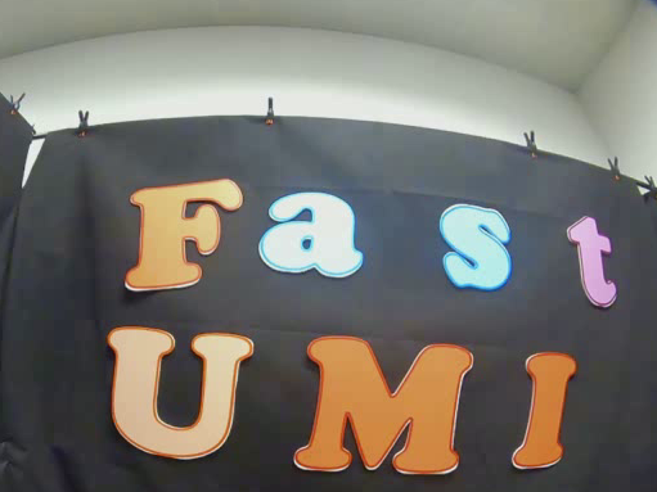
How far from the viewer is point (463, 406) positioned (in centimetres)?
81.3

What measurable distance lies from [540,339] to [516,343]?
8.0cm

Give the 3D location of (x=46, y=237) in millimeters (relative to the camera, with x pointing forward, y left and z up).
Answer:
(905, 726, 62)

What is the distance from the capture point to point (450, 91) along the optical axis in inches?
64.21

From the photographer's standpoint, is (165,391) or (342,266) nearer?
(165,391)

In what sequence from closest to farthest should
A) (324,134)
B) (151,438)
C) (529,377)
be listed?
1. (151,438)
2. (529,377)
3. (324,134)

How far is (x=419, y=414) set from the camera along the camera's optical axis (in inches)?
31.15

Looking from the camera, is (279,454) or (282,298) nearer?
(279,454)

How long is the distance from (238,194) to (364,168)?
33.9 centimetres

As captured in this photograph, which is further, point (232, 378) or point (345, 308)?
point (345, 308)

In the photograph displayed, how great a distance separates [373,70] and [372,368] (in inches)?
57.58

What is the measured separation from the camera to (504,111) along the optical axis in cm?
158.8

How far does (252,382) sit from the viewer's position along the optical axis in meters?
0.800

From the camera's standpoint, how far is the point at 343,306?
0.893 m

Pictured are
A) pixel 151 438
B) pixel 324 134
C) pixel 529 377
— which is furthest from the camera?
pixel 324 134

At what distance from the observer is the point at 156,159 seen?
1.074 m

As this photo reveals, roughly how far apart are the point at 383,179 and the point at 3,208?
38.88 inches

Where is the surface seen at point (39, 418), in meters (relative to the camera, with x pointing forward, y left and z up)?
(0.696, 0.659, -0.440)

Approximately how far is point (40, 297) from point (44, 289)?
2.5cm

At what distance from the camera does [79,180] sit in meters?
1.023

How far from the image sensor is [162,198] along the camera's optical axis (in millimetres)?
1011

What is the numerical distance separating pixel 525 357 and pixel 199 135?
3.522 ft

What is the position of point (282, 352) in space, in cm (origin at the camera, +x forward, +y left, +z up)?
(83.5, 9.3, -25.3)
